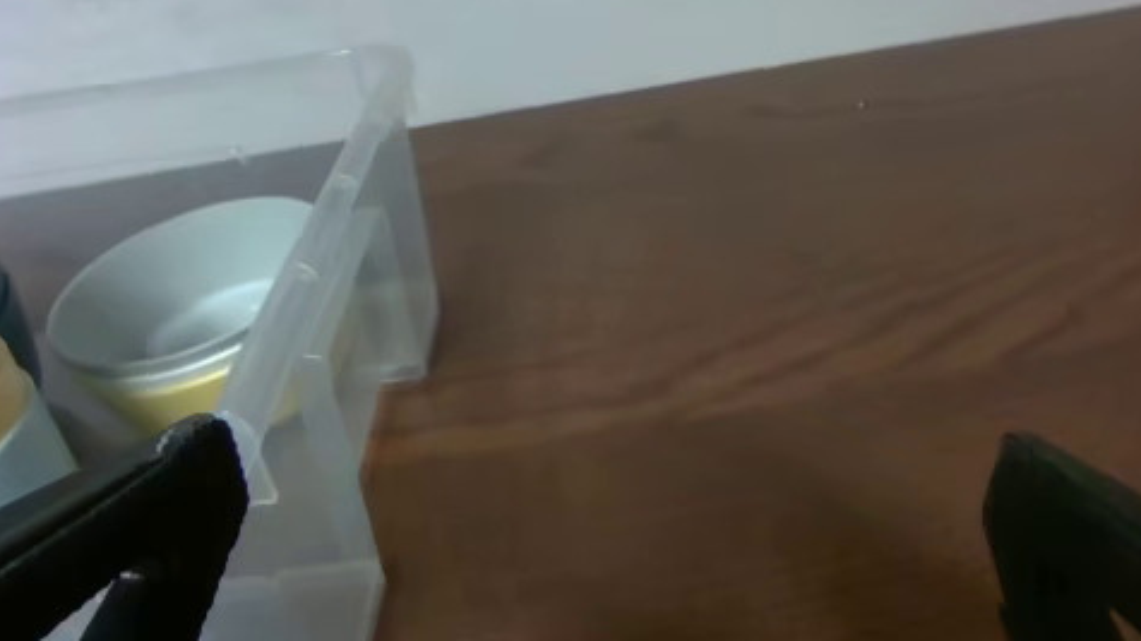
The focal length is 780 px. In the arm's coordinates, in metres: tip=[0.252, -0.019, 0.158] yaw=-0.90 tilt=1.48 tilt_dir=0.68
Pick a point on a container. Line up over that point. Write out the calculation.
Container: pixel (94, 159)
Where the gripper would land: below the image
Offset right in the image ≈ -0.262 m
Offset up in the image ≈ 0.274 m
Image right, in the arm's axes = (cos(yaw), sin(yaw)) = (cos(-0.90), sin(-0.90)) = (0.622, -0.783)
Image up, in the arm's axes = (-sin(yaw), cos(yaw)) = (0.783, 0.622)
Move = offset right × image right + offset up × image up = -0.262 × (0.622, -0.783) + 0.274 × (0.783, 0.622) = (0.052, 0.376) m
Goal = tip + move = (0.252, -0.019) + (0.052, 0.376) = (0.304, 0.357) m
Distance to move = √(0.052² + 0.376²) = 0.380 m
Lined up before the move (within 0.02 m)? 0.380 ≥ 0.02, so no
